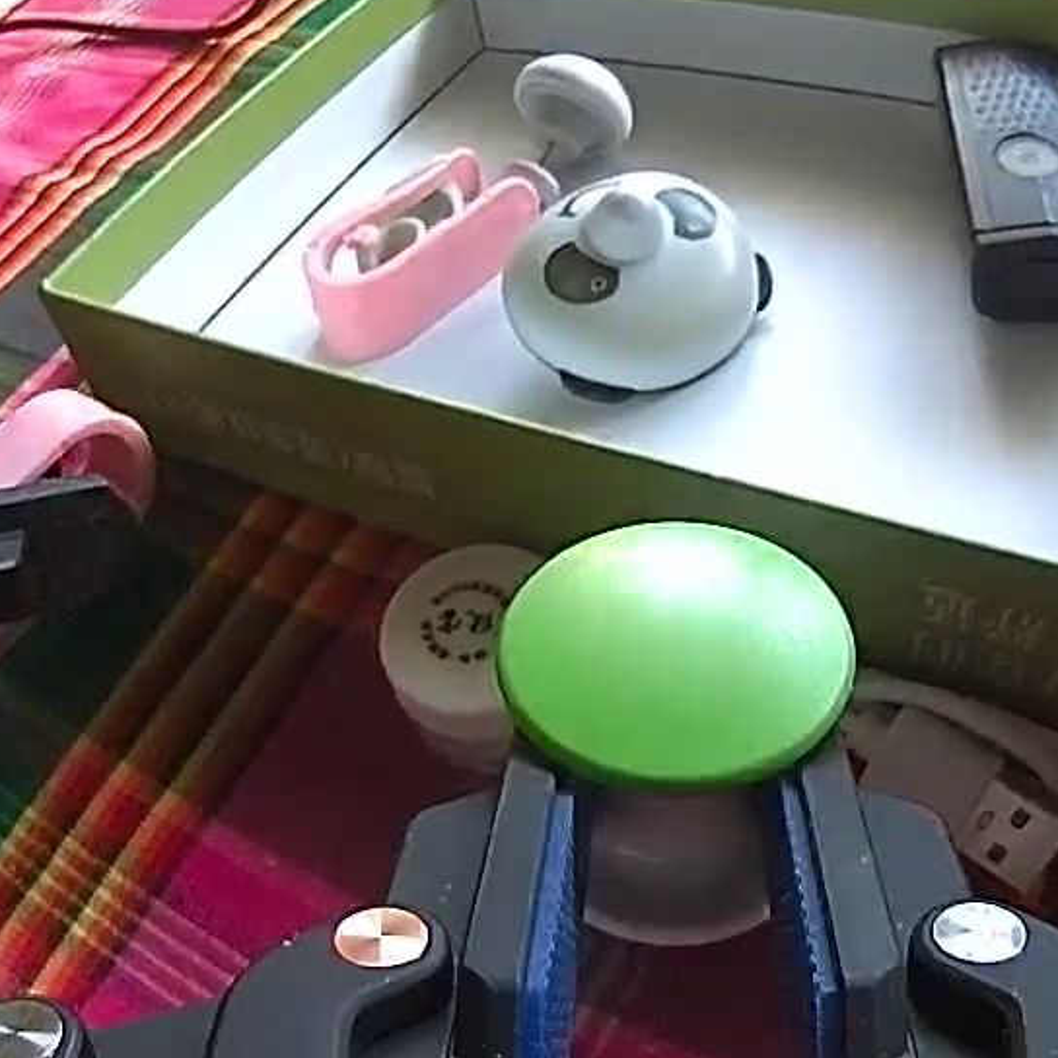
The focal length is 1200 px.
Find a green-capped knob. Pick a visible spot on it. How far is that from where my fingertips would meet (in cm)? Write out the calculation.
Where the fingertips would meet: pixel (670, 735), depth ~ 12.9 cm
Green-capped knob: pixel (673, 658), depth ~ 10.6 cm
Forward = object depth - fingertip depth = 10.6 - 12.9 = -2.3 cm
Right of the fingertips ~ 0.0 cm
Down from the fingertips ~ -1.4 cm
Total distance = sqrt(forward**2 + right**2 + down**2) = sqrt((-2.3)**2 + 0.0**2 + (-1.4)**2) = 2.7 cm
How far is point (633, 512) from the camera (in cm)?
15.3
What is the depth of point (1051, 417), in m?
0.189
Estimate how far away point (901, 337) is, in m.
0.206
